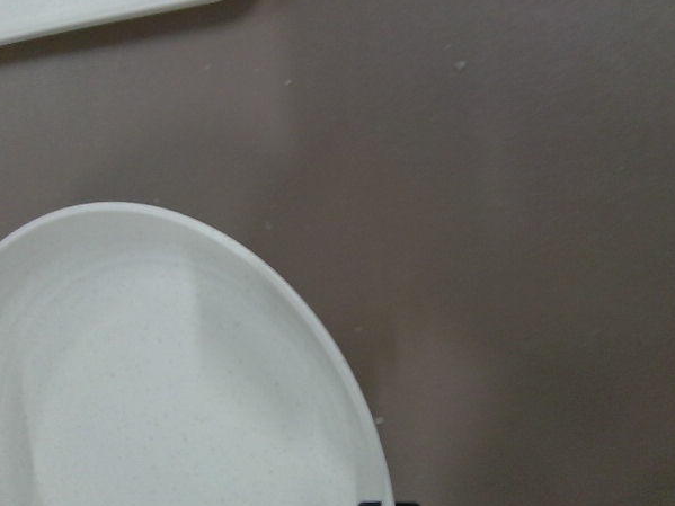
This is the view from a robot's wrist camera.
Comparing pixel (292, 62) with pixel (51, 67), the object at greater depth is pixel (51, 67).
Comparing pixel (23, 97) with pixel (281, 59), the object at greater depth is pixel (23, 97).
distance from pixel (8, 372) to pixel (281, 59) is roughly 18.4 centimetres
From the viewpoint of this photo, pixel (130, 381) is 21.5 centimetres away.
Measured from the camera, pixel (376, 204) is 22.9 centimetres away.
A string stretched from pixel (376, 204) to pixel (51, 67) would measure 20.5 centimetres.
